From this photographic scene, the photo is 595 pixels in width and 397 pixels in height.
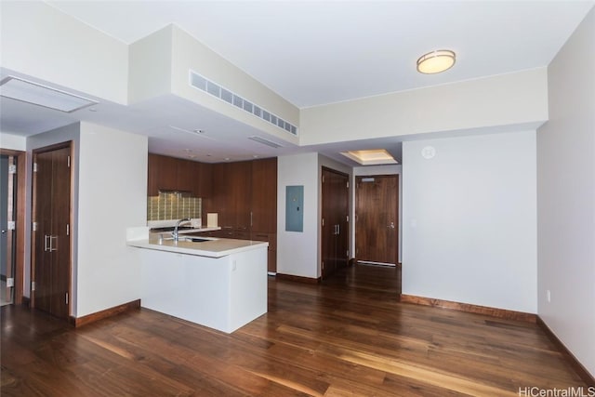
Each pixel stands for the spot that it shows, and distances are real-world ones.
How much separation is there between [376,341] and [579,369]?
66.3 inches

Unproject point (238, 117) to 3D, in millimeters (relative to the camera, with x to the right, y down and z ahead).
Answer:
(-682, -935, 3139)

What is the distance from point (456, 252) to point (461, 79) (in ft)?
7.59

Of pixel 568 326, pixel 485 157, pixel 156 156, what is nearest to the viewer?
pixel 568 326

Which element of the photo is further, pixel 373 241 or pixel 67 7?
pixel 373 241

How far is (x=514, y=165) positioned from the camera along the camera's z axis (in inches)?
141

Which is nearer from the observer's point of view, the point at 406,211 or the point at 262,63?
the point at 262,63

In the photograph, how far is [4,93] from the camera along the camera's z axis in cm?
237

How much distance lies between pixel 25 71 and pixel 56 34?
1.32 ft

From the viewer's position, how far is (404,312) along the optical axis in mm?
3729

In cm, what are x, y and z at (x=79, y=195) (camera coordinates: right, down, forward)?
(-258, -3, 321)

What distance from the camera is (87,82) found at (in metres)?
2.39

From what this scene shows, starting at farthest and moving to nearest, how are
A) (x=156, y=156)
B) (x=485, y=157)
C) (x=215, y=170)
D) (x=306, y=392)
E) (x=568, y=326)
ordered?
(x=215, y=170) > (x=156, y=156) > (x=485, y=157) > (x=568, y=326) > (x=306, y=392)

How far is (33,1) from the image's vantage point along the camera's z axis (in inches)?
80.4

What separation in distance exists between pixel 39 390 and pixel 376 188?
6486mm

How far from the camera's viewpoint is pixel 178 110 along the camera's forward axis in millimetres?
2785

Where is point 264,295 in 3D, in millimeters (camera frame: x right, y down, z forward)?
(-449, 1316, 3695)

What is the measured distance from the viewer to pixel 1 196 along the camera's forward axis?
4.91 meters

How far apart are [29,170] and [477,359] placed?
20.0 ft

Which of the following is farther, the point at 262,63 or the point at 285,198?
the point at 285,198

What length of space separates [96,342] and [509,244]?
506cm

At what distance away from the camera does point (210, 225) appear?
6465mm

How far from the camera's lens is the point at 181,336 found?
3.02 m
